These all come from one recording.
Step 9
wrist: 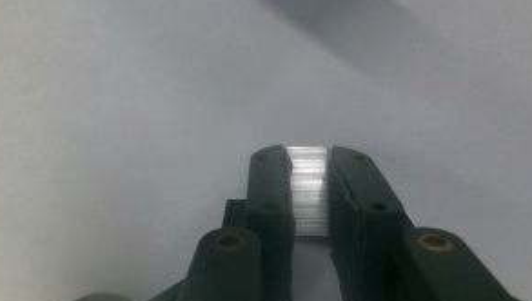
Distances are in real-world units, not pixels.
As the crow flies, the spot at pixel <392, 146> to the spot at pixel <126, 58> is 9 cm.
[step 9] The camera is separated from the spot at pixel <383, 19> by 12 cm.
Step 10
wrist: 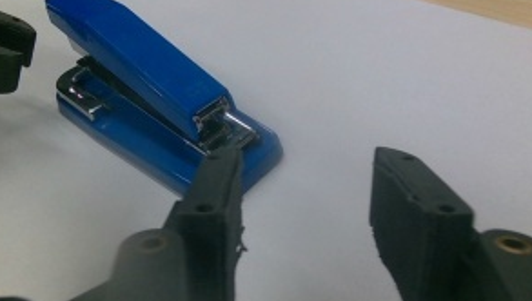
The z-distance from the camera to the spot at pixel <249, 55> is 25 cm.
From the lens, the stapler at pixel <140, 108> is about 19 cm away.
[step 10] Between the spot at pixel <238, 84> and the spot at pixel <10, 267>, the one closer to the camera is the spot at pixel <10, 267>.
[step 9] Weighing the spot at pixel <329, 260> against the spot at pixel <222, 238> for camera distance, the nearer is the spot at pixel <222, 238>.
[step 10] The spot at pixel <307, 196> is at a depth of 17 cm.
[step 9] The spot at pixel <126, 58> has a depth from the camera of 13 cm.
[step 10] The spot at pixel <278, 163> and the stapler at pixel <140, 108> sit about 7 cm from each other.
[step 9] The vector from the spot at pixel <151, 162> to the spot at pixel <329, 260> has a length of 6 cm.
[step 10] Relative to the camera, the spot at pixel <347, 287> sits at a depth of 14 cm.
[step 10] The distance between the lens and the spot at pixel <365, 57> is 24 cm.
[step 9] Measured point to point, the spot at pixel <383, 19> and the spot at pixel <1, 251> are 14 cm apart.
